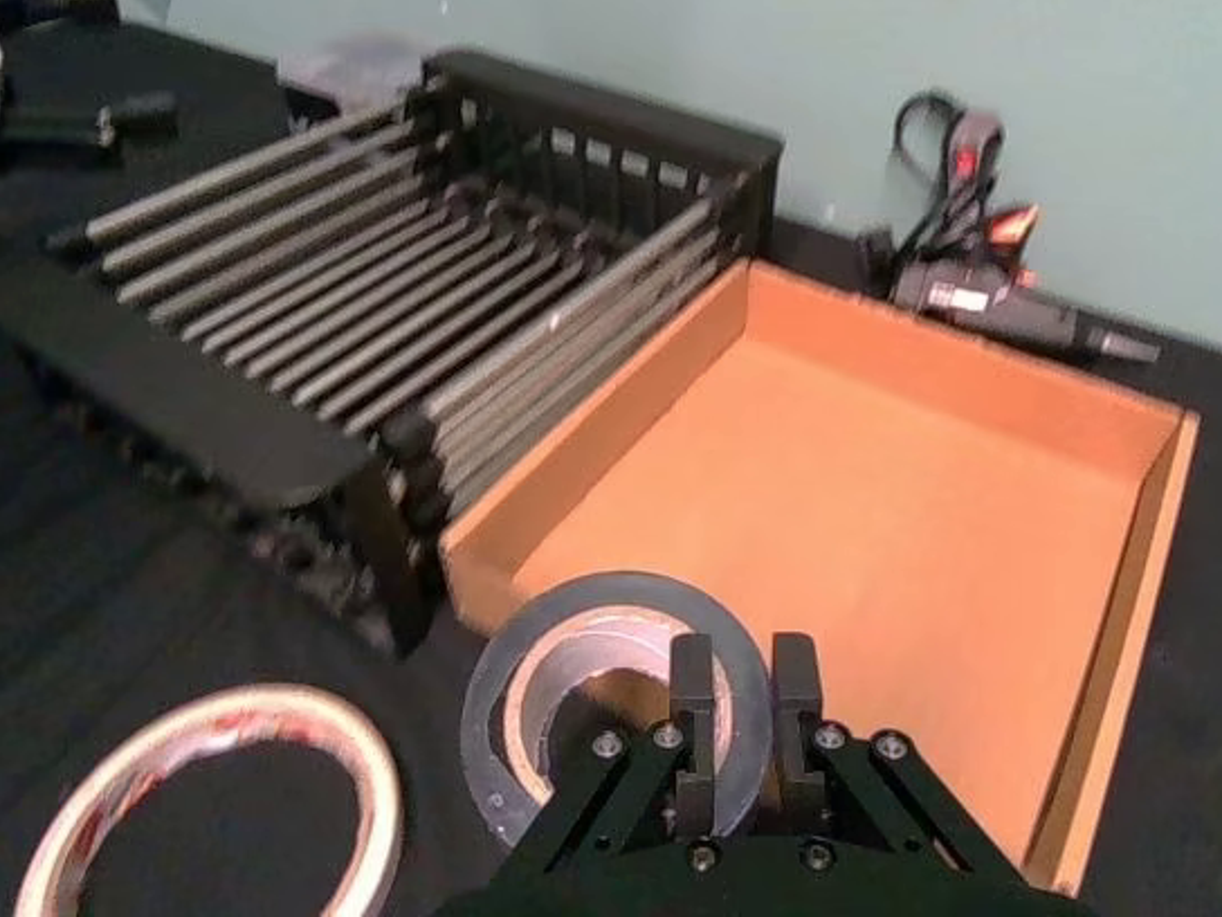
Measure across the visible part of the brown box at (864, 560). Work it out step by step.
Physical size ≈ 20.2 cm
Edge pixels: (538, 447), (1141, 657)
Size in pixels = √((1141 − 538)² + (657 − 447)²) = 639 px
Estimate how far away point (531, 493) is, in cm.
31.0
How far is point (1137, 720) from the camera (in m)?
0.281
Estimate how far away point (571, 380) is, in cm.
32.9
